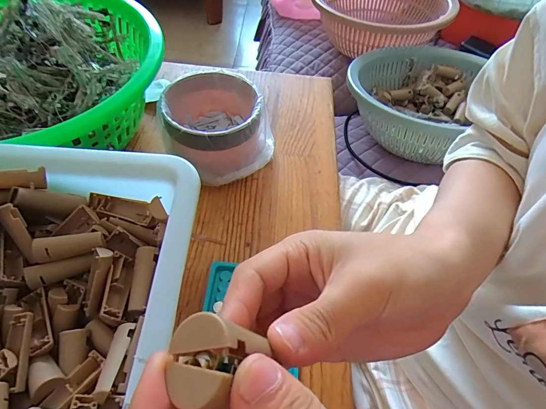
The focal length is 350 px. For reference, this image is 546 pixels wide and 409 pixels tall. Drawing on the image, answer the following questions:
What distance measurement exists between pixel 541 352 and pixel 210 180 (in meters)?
0.34

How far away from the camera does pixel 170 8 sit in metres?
1.55

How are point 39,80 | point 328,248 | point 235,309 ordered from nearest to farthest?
point 235,309 → point 328,248 → point 39,80

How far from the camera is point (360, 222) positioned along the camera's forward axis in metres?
0.44

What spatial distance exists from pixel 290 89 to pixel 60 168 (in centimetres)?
36.8

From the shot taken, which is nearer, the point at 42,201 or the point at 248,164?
the point at 42,201

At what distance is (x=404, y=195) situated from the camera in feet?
1.50

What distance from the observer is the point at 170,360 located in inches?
4.10

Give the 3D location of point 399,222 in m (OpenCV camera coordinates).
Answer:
(0.148, 0.021, 0.412)

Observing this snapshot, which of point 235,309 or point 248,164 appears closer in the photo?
point 235,309

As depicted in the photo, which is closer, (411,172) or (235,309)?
(235,309)

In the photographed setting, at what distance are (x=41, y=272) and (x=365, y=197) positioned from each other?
0.36m

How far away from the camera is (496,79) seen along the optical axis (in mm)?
266

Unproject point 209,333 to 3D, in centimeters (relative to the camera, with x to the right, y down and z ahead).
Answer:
(-1.8, 3.7, 10.2)

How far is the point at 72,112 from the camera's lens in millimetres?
362

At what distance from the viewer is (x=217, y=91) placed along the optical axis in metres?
0.46

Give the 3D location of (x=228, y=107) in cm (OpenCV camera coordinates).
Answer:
(-6.0, -13.0, 47.3)

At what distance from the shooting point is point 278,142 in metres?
0.49

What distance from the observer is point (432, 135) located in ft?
1.61

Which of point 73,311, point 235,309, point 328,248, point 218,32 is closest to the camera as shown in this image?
point 235,309

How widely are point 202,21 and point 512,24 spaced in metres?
1.32

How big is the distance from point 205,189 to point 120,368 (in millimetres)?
236

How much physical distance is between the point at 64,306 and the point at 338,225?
0.28m
